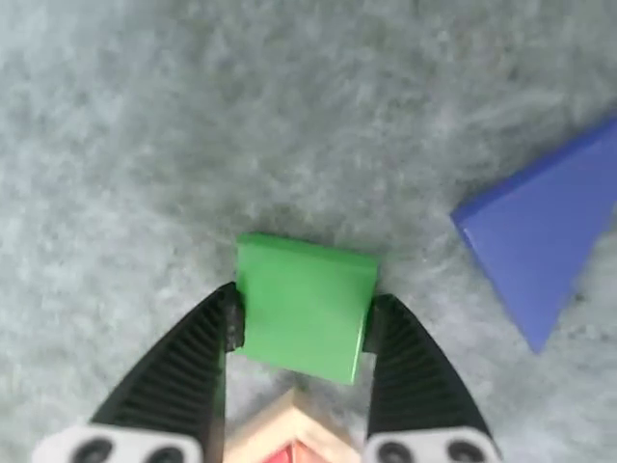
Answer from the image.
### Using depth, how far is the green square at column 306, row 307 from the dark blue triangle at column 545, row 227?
About 0.062 m.

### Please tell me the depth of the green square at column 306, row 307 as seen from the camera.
About 0.113 m.

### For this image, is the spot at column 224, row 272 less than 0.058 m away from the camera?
No.

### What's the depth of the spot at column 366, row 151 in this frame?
About 0.110 m.

